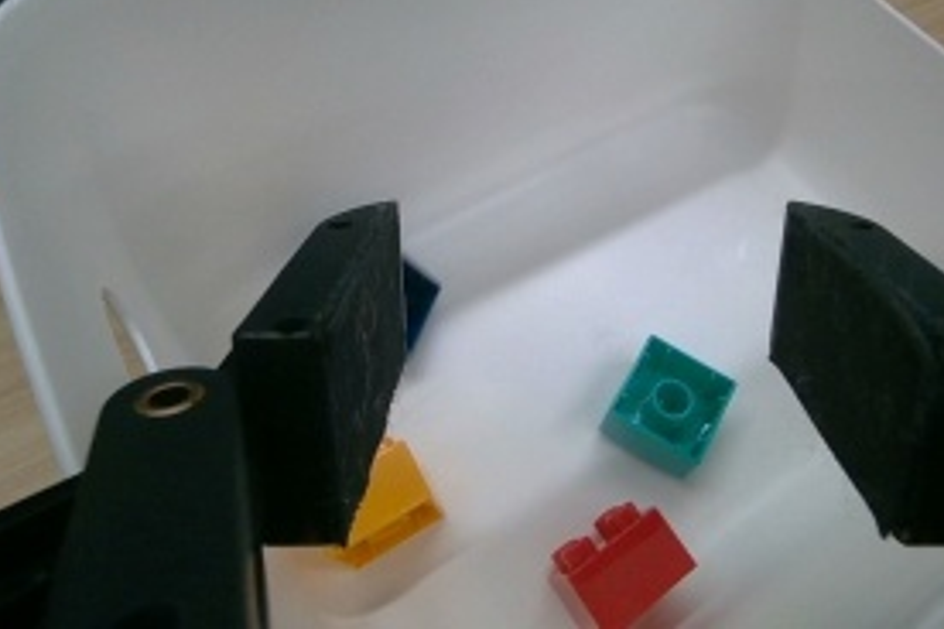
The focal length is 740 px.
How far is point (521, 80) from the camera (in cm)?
26.5
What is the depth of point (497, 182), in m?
0.293
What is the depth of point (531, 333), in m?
0.268
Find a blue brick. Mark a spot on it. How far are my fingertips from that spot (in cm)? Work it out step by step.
Where the fingertips would meet: at (584, 269), depth ≈ 11.4 cm
Blue brick: at (661, 418), depth ≈ 23.4 cm
Ahead = object depth - fingertip depth = 23.4 - 11.4 = 12.0 cm
Right of the fingertips ≈ 3.5 cm
Down from the fingertips ≈ 5.5 cm
Distance = √(ahead² + right² + down²) = √(12.0² + 3.5² + 5.5²) = 13.7 cm
